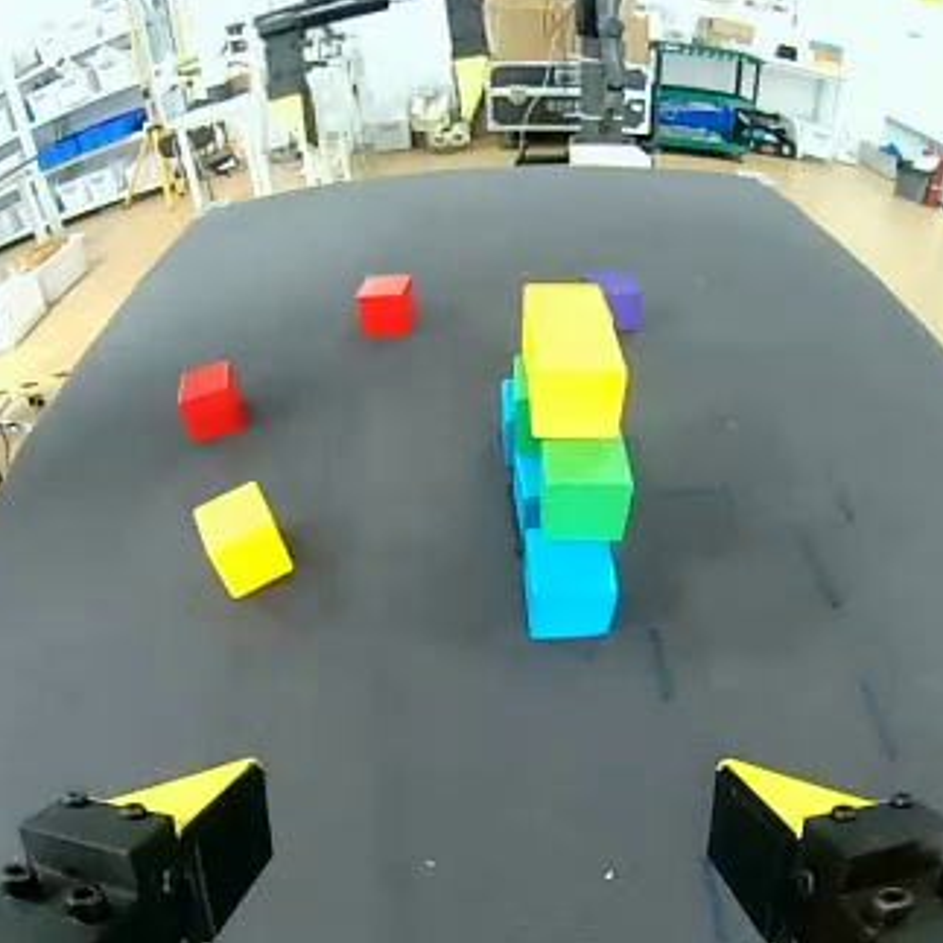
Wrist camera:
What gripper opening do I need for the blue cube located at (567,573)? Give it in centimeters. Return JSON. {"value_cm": 3.2}
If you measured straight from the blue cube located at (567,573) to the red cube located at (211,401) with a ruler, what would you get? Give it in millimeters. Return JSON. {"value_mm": 217}
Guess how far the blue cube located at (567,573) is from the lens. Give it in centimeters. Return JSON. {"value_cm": 21.4}
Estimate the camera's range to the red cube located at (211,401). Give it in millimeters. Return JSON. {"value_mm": 296}
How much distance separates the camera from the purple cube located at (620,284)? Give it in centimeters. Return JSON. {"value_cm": 34.9}
